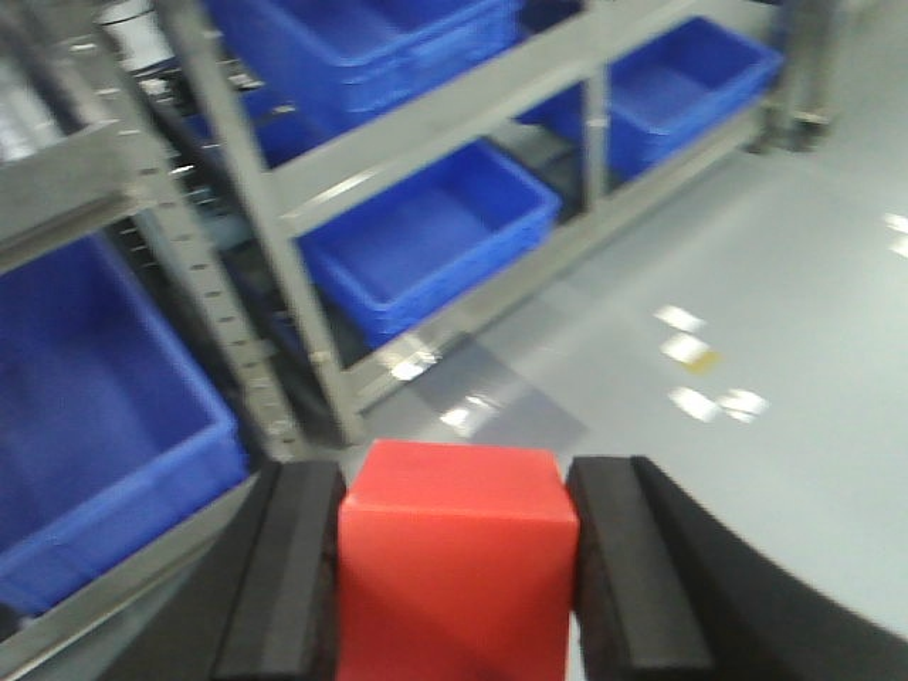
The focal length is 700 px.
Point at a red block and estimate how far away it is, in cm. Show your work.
Pixel: (458, 535)
Edge pixels: (339, 560), (573, 562)
Apparent span = sqrt((573 - 339)**2 + (562 - 560)**2) = 234 px
True span ~ 3.4 cm
Depth = focal length * true span / apparent span = 700 * 3.4 / 234 = 10.2 cm
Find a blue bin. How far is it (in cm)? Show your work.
Pixel: (402, 254)
Edge pixels: (331, 297), (532, 177)
Apparent span = sqrt((532 - 331)**2 + (297 - 177)**2) = 234 px
True span ~ 43.8 cm
Depth = focal length * true span / apparent span = 700 * 43.8 / 234 = 131.0 cm
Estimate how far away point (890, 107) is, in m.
1.758
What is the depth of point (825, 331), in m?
1.296
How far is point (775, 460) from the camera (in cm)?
112.9
